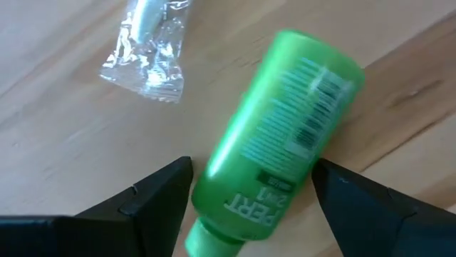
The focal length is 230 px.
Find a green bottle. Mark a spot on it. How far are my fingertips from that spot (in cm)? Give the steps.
Where the fingertips would meet: pixel (250, 170), depth ≈ 11.0 cm
Green bottle: pixel (308, 81), depth ≈ 8.1 cm
Ahead = object depth − fingertip depth = 8.1 − 11.0 = -2.9 cm
Right of the fingertips ≈ 1.7 cm
Down from the fingertips ≈ -3.6 cm
Distance = √(ahead² + right² + down²) = √((-2.9)² + 1.7² + (-3.6)²) = 4.9 cm
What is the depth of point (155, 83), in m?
0.10
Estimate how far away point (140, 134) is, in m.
0.11
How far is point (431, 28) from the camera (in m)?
0.11
